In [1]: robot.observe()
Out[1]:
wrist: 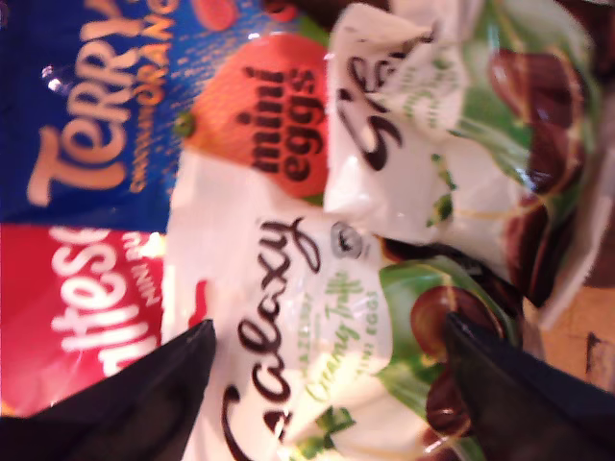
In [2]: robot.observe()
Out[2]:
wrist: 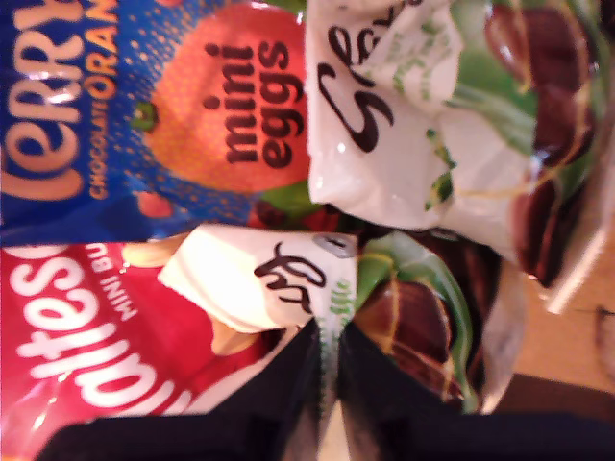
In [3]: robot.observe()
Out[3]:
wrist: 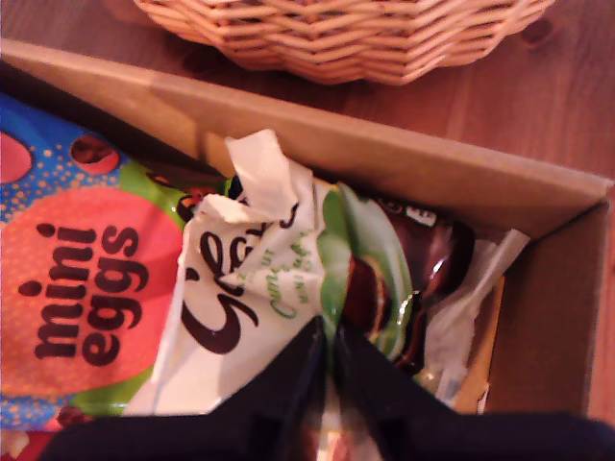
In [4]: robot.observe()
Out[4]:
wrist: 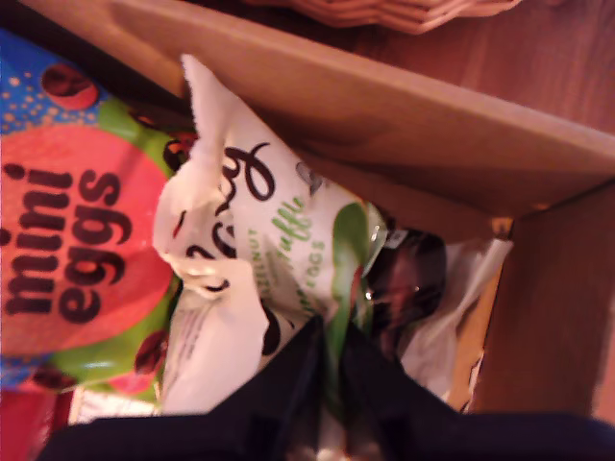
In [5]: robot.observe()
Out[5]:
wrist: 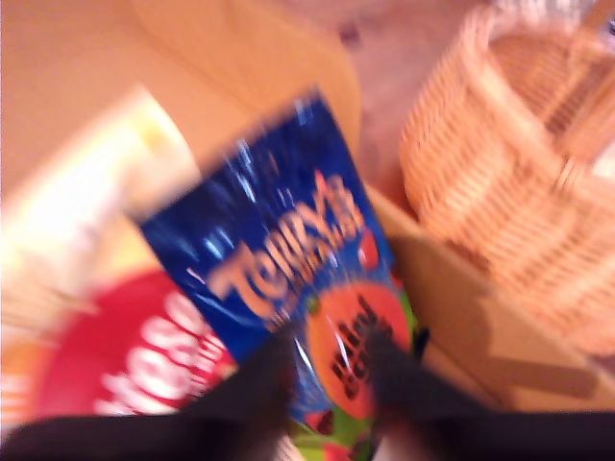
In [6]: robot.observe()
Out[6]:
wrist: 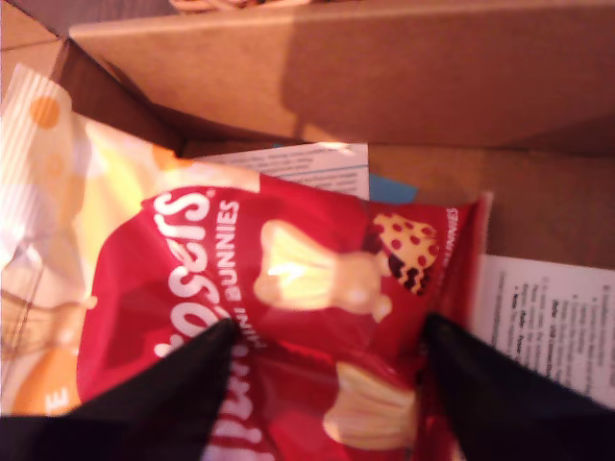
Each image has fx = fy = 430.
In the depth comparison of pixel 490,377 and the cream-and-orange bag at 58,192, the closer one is pixel 490,377.
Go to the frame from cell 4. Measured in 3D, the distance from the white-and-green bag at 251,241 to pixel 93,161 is 0.050 meters.
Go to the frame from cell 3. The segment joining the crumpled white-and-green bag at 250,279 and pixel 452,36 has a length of 0.107 meters.
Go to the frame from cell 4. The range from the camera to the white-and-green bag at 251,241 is 0.116 meters.
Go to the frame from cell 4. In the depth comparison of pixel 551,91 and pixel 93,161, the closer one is pixel 93,161.
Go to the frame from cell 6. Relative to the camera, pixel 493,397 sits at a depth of 0.092 meters.
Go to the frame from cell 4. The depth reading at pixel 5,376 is 0.108 meters.
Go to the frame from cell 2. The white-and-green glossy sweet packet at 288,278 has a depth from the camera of 0.125 meters.
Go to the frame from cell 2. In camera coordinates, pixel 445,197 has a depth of 0.129 meters.
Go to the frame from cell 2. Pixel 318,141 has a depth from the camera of 0.132 meters.
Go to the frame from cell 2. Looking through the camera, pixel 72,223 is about 0.122 meters away.
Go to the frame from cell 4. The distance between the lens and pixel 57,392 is 0.119 meters.
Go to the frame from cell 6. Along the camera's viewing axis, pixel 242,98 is 0.150 meters out.
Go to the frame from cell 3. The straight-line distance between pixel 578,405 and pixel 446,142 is 0.076 meters.
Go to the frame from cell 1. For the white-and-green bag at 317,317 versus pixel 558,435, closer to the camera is pixel 558,435.
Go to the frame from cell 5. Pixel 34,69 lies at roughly 0.263 meters from the camera.
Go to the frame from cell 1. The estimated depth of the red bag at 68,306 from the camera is 0.138 meters.
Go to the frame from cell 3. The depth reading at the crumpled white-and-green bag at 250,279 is 0.127 meters.
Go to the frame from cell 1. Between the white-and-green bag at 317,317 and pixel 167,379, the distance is 0.043 meters.
